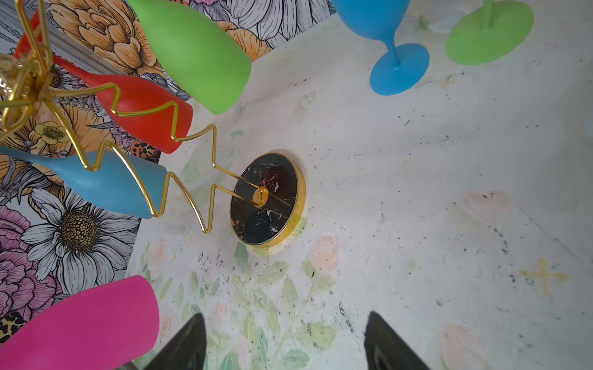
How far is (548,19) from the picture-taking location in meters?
0.251

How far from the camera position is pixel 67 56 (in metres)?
0.602

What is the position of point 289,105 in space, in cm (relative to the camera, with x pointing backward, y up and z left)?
(-43.8, 14.2, 1.5)

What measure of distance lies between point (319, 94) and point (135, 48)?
0.566 meters

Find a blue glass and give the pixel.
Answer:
[112, 188]

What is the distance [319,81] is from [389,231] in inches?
10.97

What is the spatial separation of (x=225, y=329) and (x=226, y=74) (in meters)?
0.357

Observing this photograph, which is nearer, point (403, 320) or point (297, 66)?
point (403, 320)

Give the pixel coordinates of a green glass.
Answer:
[194, 49]

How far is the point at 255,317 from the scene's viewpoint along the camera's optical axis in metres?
0.325

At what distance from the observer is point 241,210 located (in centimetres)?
38.9

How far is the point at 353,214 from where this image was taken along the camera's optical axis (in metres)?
0.294

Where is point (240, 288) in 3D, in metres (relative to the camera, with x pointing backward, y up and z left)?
(-0.359, -0.165, 0.095)

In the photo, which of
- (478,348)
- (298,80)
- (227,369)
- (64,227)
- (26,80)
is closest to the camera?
(26,80)

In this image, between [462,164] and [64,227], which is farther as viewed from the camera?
[64,227]

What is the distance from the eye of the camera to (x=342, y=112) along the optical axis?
360mm

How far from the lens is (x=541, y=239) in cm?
19.7

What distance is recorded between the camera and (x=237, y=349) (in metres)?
0.325

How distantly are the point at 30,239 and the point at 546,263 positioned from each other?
36.87 inches

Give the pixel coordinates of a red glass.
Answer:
(146, 120)
